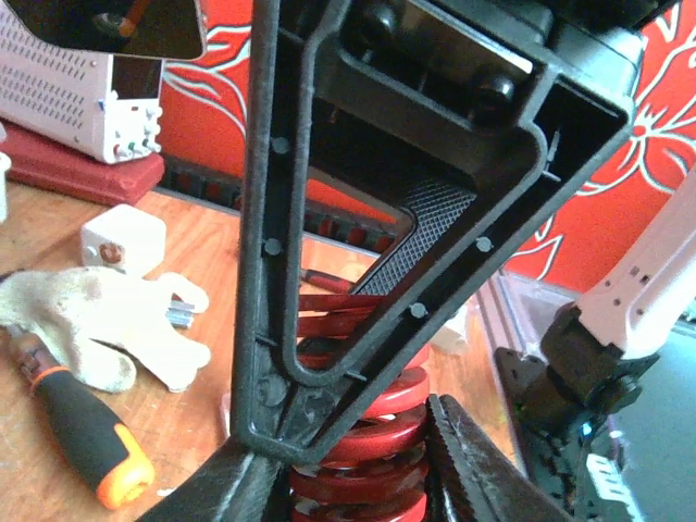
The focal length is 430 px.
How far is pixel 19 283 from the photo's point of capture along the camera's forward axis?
0.38 meters

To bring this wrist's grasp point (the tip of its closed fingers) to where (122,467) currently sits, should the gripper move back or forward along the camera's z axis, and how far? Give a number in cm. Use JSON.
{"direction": "forward", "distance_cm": 17.0}

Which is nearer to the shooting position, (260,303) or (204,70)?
(260,303)

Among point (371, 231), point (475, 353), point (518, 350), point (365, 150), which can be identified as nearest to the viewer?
point (365, 150)

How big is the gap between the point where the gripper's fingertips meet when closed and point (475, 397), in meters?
0.41

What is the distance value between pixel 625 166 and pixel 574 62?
0.68 m

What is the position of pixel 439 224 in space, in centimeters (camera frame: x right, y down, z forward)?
(2.2, -1.1, 11.1)

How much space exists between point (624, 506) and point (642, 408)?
0.18 meters

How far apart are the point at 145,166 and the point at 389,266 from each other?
54.6cm

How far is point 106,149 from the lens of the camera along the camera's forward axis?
497 millimetres

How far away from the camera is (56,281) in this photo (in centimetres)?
37.3

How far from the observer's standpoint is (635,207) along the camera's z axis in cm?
66.7

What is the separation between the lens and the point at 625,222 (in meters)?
0.68

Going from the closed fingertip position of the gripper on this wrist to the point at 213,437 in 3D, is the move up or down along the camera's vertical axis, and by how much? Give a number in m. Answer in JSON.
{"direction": "down", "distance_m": 0.104}

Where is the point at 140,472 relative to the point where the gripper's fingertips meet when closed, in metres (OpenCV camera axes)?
(-0.139, 0.099, 0.174)

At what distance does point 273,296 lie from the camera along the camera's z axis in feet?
0.21

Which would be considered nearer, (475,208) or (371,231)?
(475,208)

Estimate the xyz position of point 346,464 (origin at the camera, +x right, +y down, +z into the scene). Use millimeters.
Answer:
(-2, 36, 76)

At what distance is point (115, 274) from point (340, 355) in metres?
0.39

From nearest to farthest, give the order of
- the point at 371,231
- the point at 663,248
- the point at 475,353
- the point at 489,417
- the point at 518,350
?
the point at 663,248
the point at 489,417
the point at 475,353
the point at 518,350
the point at 371,231

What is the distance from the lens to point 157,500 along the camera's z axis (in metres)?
0.29

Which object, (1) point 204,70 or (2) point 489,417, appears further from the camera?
(1) point 204,70

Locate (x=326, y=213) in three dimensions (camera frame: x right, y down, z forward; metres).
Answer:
(-0.044, -0.082, 0.660)

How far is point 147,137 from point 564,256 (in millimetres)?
672

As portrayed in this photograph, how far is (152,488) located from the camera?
11.63 inches

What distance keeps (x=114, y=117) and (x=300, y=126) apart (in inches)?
20.81

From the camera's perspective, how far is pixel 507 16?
6.5 centimetres
